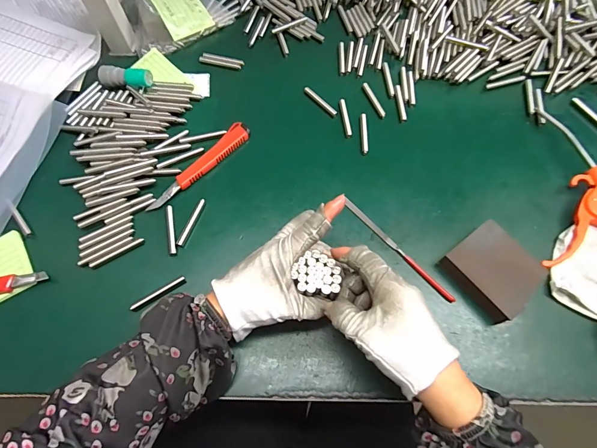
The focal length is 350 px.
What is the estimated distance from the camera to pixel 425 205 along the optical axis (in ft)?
1.34

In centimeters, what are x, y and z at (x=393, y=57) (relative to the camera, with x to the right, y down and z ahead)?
(13.4, -23.5, 49.9)

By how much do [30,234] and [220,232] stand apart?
8.13 inches

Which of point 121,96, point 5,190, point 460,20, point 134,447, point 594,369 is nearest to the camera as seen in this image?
point 134,447

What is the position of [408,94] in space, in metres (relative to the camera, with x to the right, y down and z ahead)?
(0.145, -0.170, 0.467)

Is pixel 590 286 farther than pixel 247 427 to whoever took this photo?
No

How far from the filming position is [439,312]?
35.6 centimetres

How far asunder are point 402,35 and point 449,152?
203mm

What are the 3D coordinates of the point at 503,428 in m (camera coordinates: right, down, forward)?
(0.137, 0.137, 0.238)

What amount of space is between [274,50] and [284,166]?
0.20 metres

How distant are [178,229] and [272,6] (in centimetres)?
38.0

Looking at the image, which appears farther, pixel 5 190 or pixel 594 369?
pixel 5 190

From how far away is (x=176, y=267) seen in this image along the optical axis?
0.37 meters

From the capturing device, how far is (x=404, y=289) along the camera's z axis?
0.890 ft

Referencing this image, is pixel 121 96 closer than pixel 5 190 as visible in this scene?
No

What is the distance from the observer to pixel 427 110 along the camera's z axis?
46.3 cm

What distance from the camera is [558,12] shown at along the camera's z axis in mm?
504

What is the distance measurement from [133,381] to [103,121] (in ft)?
1.07

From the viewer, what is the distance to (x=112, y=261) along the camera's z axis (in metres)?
0.38

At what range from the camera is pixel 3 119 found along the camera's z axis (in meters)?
0.43

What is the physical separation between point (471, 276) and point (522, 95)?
291mm

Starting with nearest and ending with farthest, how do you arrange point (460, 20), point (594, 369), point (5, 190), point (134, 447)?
1. point (134, 447)
2. point (594, 369)
3. point (5, 190)
4. point (460, 20)

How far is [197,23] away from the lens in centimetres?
51.3
